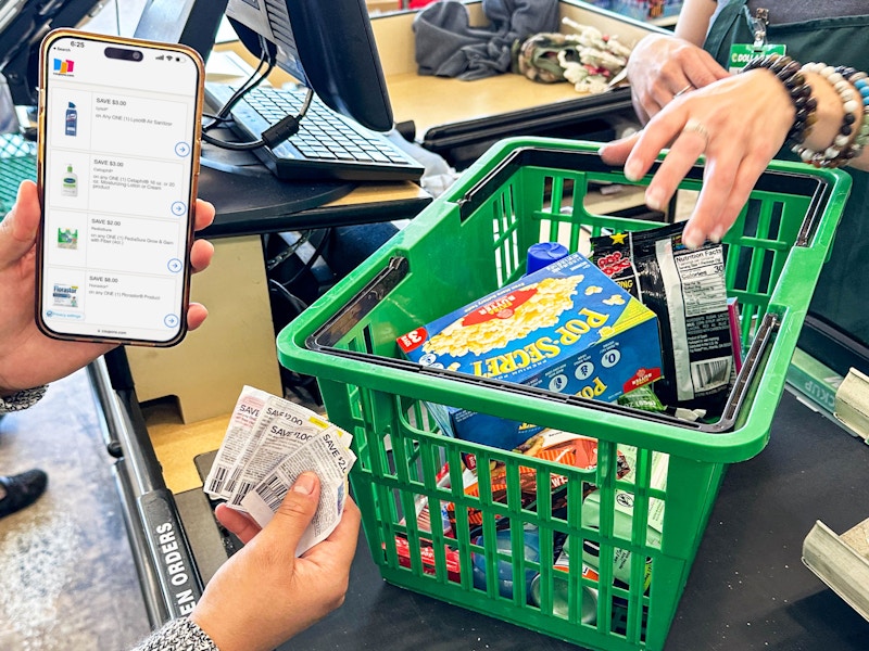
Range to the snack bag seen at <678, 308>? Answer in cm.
~84.3 centimeters.
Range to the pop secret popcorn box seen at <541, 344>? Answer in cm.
~78.7 centimeters.
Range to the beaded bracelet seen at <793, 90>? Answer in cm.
~83.3 centimeters.
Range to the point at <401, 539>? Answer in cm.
~82.1 centimeters.
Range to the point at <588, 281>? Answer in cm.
~83.4 centimeters.
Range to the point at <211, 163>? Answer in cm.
~112.2 centimeters.
